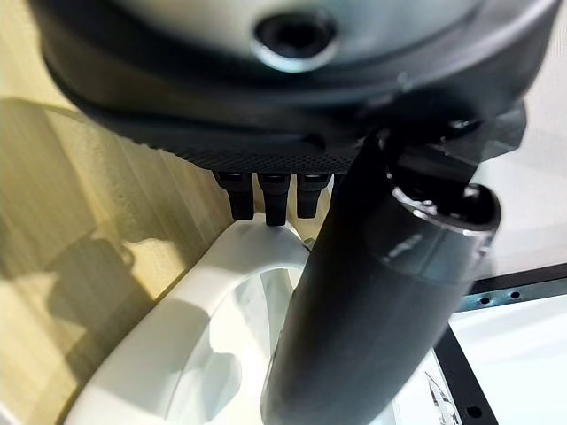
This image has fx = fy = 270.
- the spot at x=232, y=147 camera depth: 6.4 cm
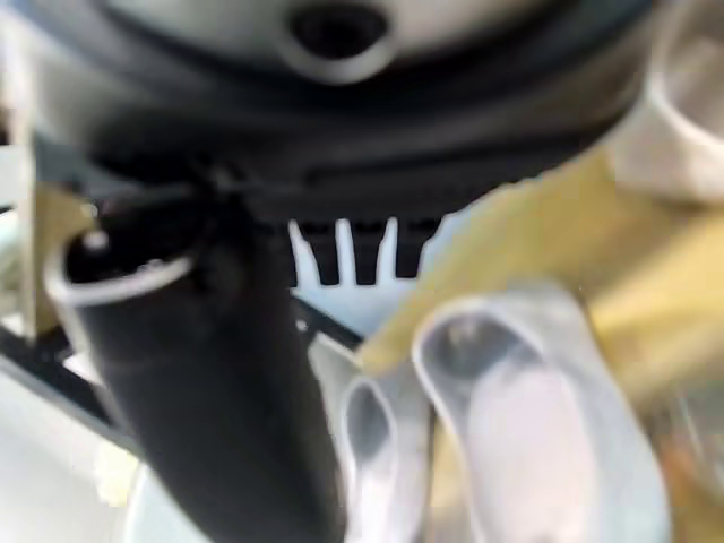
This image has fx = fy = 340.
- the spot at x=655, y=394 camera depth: 14.3 cm
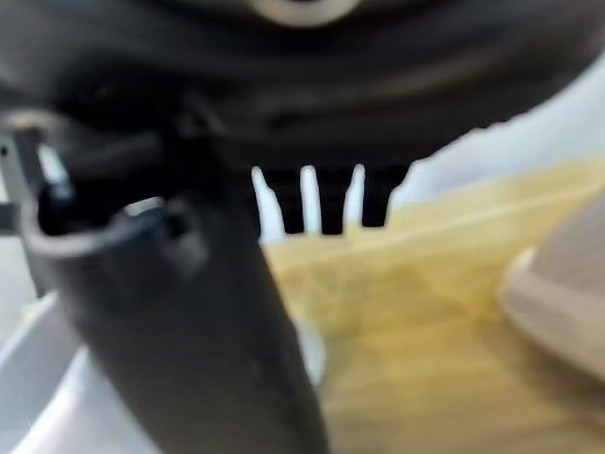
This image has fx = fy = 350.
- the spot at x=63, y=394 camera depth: 8.8 cm
